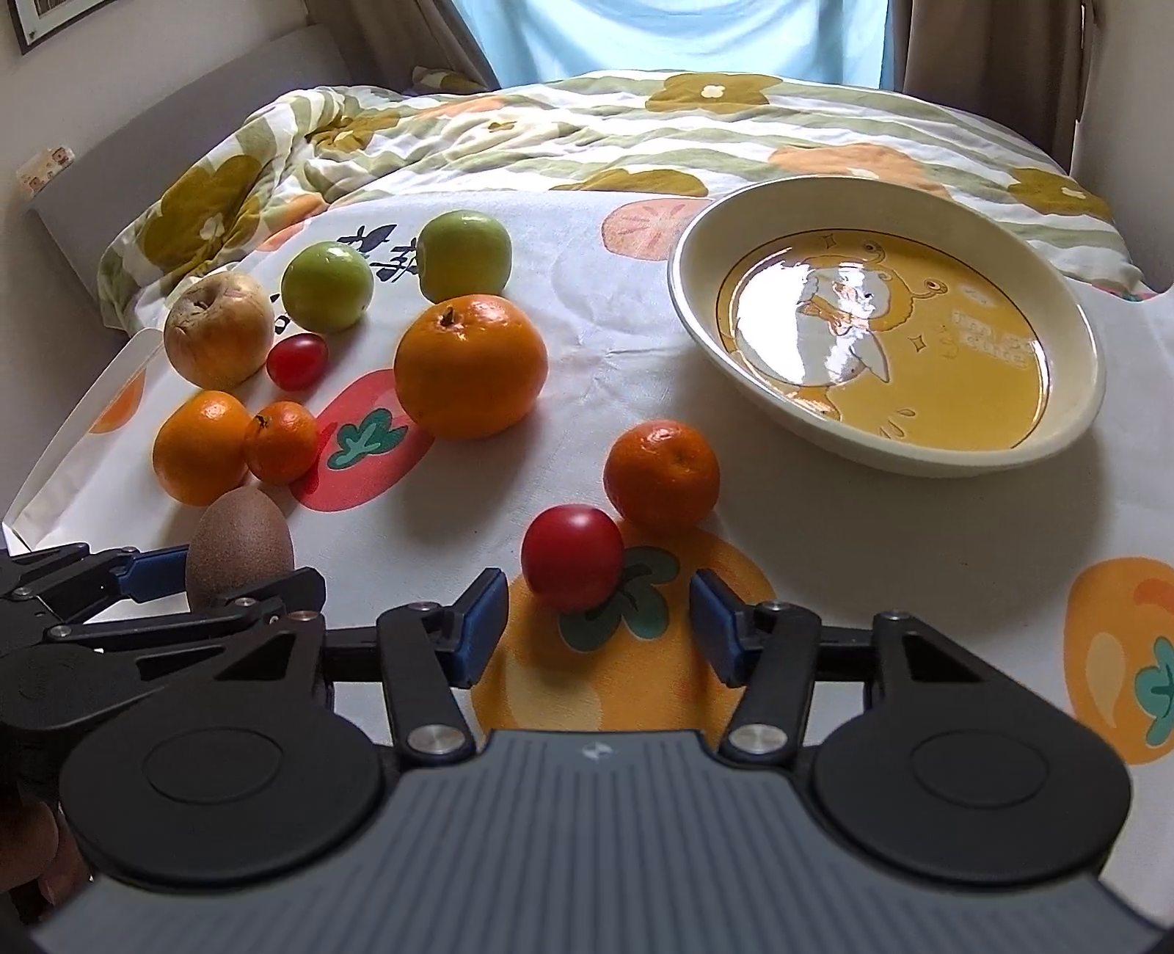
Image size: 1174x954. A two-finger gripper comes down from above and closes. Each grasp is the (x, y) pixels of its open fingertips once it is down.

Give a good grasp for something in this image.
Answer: [[611, 419], [727, 587]]

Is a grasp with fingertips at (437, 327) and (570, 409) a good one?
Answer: Yes

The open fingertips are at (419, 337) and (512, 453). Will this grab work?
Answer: Yes

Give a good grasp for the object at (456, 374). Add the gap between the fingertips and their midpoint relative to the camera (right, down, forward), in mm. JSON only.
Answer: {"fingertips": [[372, 420], [560, 324]], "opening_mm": 86, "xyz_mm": [-51, -33, 214]}

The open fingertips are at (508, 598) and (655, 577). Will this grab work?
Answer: Yes

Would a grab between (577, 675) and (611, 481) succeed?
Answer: No

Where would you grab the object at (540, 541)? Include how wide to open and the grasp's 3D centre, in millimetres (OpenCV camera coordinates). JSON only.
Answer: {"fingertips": [[498, 539], [668, 598]], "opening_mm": 61, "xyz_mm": [-5, 37, 171]}

